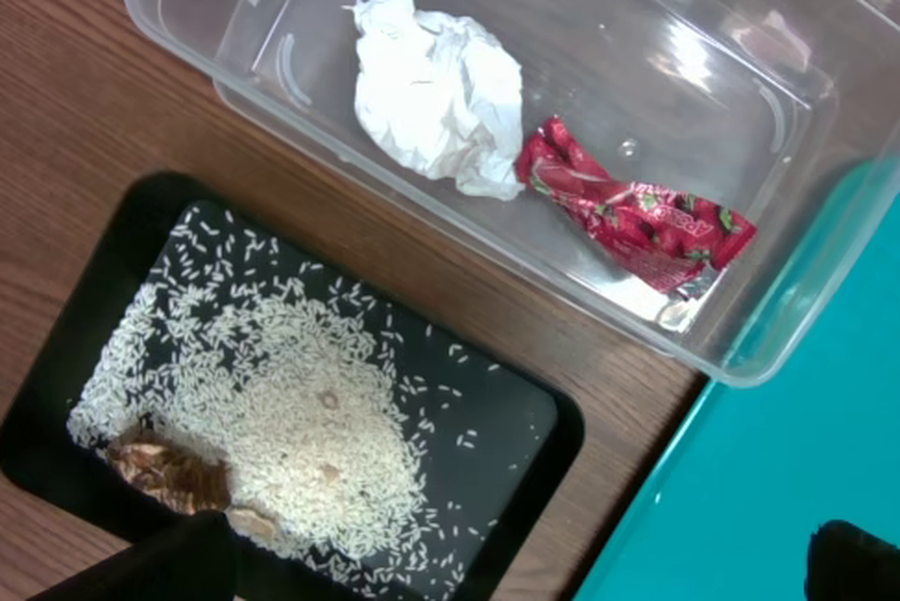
Prompt: i need the depth for the black tray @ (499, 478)
A) 36.5 centimetres
B) 18.6 centimetres
C) 71.8 centimetres
Response: A

Prompt: i need the depth for the red wrapper
A) 30.8 centimetres
B) 16.8 centimetres
Response: A

Prompt: i need the depth for the white tissue
A) 30.5 centimetres
B) 60.6 centimetres
Response: A

Prompt: Please say whether the red wrapper lies to the right of the robot's hand.
A) Yes
B) No
Response: A

Prompt: In this camera frame, is the white tissue above or below where the gripper is pointing, i.e. should it move up or down?
A) down
B) up
Response: B

